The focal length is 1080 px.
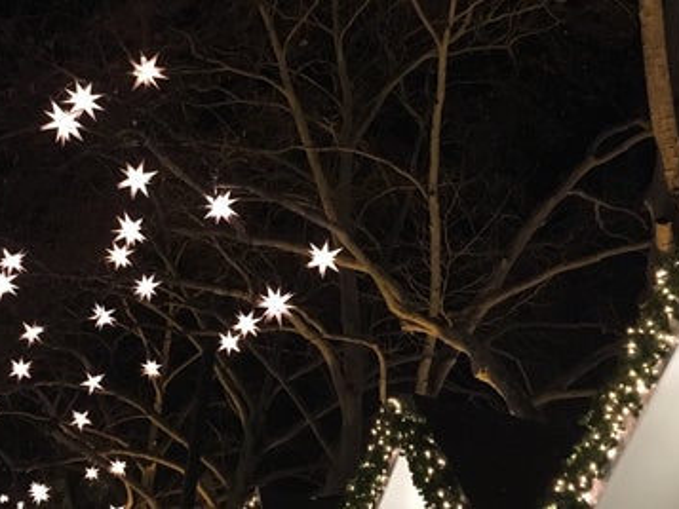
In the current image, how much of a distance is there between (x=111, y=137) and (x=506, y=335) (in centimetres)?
855

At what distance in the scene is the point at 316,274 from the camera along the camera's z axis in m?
17.9

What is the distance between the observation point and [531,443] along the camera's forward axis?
28.7 feet

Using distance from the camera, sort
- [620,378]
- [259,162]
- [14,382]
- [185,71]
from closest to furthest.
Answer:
1. [620,378]
2. [185,71]
3. [259,162]
4. [14,382]

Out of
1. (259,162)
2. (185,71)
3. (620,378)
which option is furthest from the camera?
(259,162)

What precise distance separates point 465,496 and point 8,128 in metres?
6.96

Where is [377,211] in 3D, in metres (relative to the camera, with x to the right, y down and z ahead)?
(0.61, -0.69, 17.49)

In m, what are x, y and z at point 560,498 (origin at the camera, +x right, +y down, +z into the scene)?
(1.35, 1.50, 6.72)

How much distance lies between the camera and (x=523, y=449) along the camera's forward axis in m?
8.56

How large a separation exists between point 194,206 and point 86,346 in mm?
8730

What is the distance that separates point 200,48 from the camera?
43.6 feet

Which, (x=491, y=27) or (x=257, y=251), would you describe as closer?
(x=491, y=27)

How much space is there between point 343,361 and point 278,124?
11.8 feet

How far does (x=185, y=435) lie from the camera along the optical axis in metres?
18.2

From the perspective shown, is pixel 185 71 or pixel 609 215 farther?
pixel 609 215

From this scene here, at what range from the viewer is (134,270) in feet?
52.2

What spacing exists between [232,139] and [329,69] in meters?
1.66

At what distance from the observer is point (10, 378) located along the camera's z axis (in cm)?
1811

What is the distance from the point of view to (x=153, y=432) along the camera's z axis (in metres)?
19.8

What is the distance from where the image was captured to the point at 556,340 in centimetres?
1803

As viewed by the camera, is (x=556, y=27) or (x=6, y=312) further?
(x=6, y=312)

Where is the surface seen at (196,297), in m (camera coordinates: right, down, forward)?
(-2.37, 0.71, 17.86)

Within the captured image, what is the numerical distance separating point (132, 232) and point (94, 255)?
6022 millimetres
